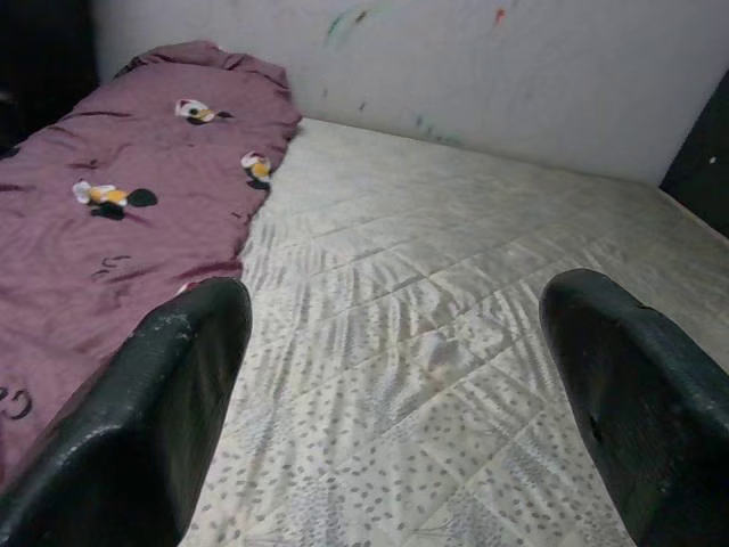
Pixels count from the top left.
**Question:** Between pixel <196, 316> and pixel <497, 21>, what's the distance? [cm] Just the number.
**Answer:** 150.2

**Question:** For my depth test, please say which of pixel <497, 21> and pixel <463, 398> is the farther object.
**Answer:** pixel <497, 21>

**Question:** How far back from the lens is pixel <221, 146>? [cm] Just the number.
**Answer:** 103.5

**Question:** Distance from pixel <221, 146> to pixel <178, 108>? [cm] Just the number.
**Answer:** 23.0

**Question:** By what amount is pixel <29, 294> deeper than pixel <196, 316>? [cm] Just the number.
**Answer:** 50.0

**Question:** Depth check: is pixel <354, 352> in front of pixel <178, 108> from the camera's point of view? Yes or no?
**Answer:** Yes.

